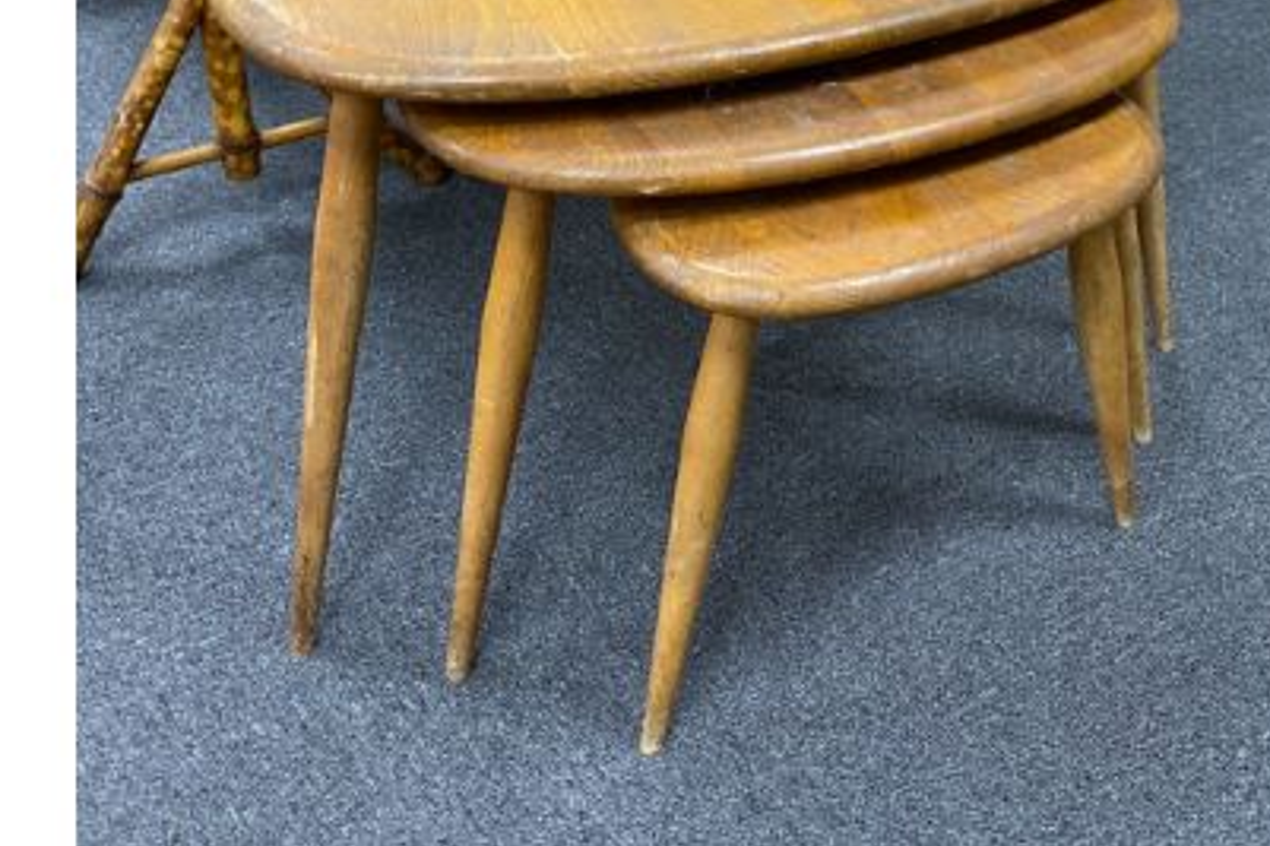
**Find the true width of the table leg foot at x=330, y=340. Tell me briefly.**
Around 3 centimeters across.

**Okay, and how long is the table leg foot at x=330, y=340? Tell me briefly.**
It comes to about 35 centimeters.

